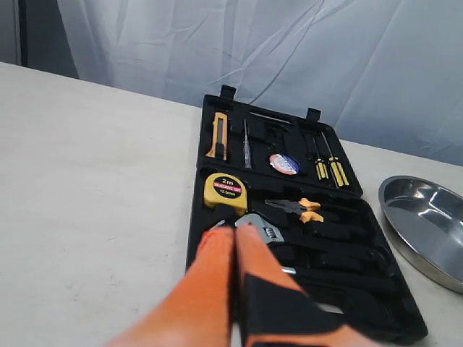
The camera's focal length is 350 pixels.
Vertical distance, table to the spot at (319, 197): 0.029 metres.
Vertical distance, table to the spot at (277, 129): 0.026 metres.
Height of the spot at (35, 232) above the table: 0.000 metres.
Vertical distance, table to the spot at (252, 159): 0.030 metres.
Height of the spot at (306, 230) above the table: 0.023 metres.
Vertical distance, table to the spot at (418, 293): 0.000 metres.
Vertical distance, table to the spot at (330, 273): 0.033 metres.
